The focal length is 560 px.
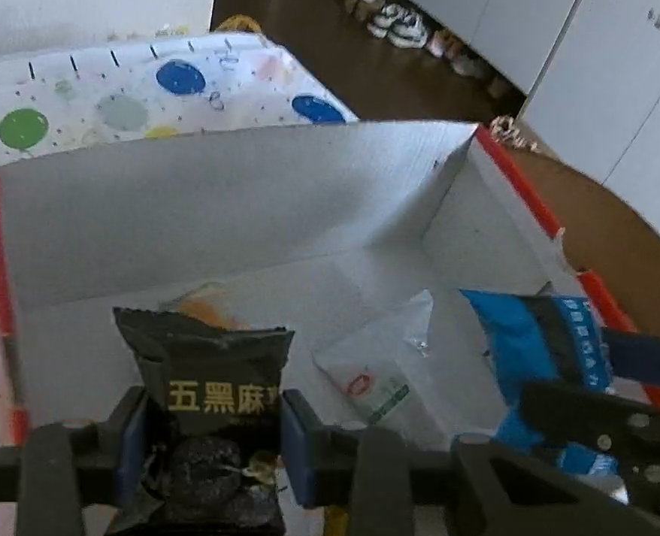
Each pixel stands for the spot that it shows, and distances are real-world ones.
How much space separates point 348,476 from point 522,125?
2071 mm

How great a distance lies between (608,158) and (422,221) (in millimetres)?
1635

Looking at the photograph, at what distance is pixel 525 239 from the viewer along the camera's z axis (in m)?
0.308

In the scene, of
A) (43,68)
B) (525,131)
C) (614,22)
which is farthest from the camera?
(525,131)

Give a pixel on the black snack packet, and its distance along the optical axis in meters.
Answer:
(212,382), 0.139 meters

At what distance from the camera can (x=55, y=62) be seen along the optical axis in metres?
0.426

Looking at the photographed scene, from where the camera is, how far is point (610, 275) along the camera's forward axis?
50.1cm

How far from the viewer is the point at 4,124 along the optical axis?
363 millimetres

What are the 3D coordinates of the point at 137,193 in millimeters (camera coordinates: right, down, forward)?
(-92, -36, 256)

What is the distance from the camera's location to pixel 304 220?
1.082 feet

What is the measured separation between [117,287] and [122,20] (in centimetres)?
103.0

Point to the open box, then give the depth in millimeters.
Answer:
[231,179], 278 millimeters

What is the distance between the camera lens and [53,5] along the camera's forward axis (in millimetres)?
968

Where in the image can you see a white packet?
(373, 367)

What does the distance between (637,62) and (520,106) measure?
583 millimetres

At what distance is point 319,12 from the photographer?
229.3 cm

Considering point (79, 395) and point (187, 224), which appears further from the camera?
point (187, 224)

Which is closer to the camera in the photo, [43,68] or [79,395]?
[79,395]

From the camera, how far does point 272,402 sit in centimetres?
14.3

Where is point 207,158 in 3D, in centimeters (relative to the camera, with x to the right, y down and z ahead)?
(-5.8, -5.3, 26.1)
